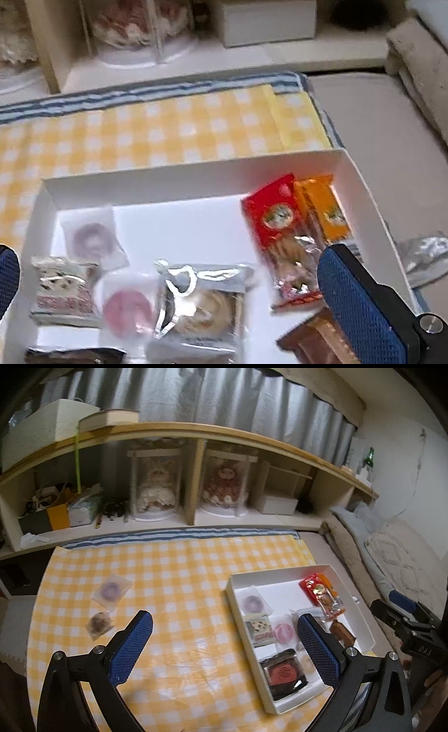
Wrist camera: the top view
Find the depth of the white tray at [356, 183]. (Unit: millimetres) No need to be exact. Roughly 328 millimeters
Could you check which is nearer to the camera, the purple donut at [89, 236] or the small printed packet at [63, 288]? The small printed packet
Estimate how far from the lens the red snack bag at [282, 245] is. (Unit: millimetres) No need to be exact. Roughly 302 millimeters
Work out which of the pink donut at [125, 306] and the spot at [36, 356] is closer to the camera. The spot at [36, 356]
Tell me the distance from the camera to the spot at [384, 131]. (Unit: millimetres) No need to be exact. Roughly 458 millimeters
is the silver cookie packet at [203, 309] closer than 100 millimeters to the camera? No
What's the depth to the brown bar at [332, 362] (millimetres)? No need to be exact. Roughly 244 millimeters
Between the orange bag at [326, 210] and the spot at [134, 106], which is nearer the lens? The orange bag at [326, 210]
